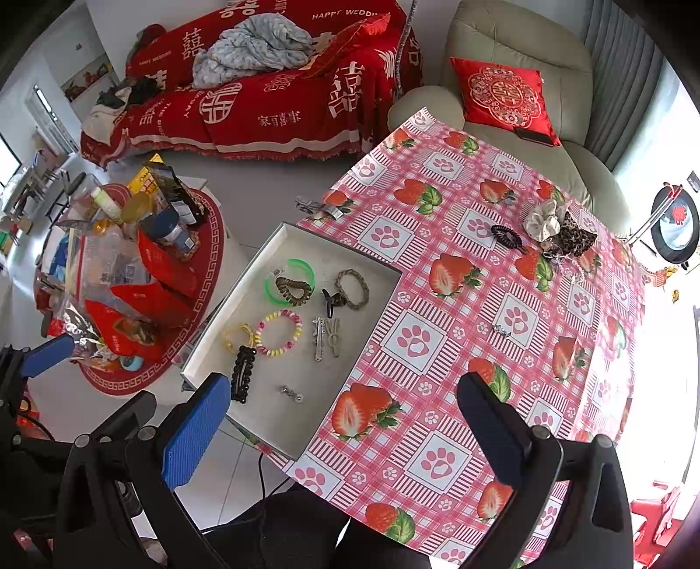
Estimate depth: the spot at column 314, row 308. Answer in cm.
I'd estimate 38.7cm.

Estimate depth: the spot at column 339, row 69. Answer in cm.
I'd estimate 71.8cm.

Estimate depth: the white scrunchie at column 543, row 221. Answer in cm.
I'd estimate 40.2cm.

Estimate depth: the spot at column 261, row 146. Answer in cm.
I'd estimate 115.3cm.

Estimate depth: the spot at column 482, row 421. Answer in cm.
I'd estimate 7.9cm.

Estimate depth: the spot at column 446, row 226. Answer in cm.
I'd estimate 43.5cm.

